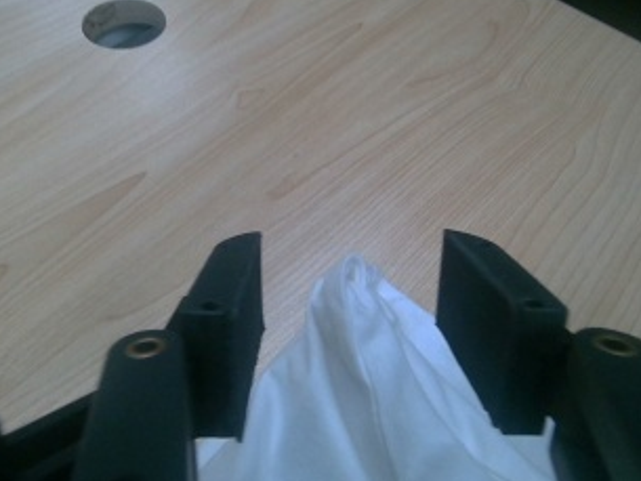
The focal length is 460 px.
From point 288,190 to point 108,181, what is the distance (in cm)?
8.7

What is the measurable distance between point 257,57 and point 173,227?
0.126m

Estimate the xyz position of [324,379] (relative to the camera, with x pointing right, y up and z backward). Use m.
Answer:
(0.002, -0.055, -0.180)

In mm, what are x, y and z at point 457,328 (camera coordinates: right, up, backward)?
(28, -18, -96)

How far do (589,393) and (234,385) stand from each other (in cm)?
5.1

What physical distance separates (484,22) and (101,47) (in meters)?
0.248

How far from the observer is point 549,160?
10.03 inches

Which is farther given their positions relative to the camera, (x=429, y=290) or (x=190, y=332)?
(x=429, y=290)

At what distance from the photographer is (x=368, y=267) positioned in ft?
0.678

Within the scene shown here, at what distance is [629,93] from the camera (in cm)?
29.2

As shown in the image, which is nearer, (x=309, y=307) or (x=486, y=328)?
(x=486, y=328)

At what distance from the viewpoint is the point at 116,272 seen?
0.632ft

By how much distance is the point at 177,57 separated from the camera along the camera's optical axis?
0.865 feet

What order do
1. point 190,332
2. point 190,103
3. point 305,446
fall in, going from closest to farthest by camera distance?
point 190,332 → point 305,446 → point 190,103

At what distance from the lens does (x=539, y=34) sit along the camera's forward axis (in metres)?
0.314

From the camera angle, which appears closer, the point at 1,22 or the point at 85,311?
the point at 85,311

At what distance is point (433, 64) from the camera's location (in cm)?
28.6

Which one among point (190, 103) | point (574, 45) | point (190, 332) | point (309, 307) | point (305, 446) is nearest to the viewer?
point (190, 332)

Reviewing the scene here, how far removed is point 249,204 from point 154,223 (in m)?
0.044

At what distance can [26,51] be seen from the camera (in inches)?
9.98

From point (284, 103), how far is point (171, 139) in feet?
0.215

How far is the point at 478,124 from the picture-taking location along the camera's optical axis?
0.861 feet

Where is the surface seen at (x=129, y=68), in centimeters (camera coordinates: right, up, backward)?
(-10.9, 9.8, -25.6)
